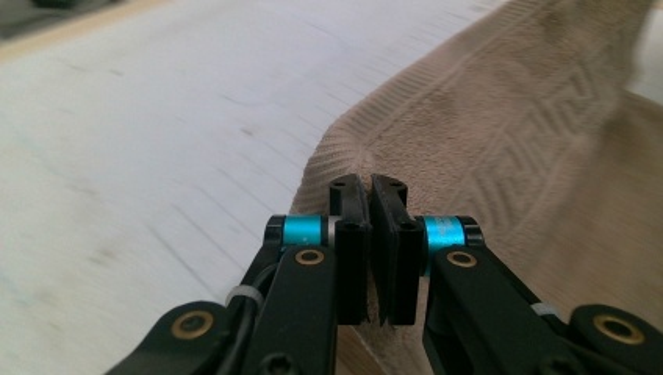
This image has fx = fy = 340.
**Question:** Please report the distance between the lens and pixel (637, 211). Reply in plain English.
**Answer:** Pixel (637, 211) appears at a camera distance of 21.9 centimetres.

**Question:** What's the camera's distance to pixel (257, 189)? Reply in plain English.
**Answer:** Looking through the camera, pixel (257, 189) is about 23.1 centimetres away.

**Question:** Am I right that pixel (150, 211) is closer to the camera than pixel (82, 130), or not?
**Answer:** yes

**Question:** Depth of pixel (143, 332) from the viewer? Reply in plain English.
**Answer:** Seen from the camera, pixel (143, 332) lies at a depth of 17.2 centimetres.

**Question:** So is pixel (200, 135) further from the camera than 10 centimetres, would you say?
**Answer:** yes

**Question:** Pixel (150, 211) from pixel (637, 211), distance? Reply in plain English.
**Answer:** The distance of pixel (150, 211) from pixel (637, 211) is about 31.5 centimetres.

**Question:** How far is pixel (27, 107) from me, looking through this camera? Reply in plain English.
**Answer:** Pixel (27, 107) sits 27.9 centimetres from the camera.

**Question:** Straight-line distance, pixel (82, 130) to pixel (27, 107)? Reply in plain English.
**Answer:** Between pixel (82, 130) and pixel (27, 107), the distance is 6.3 centimetres.

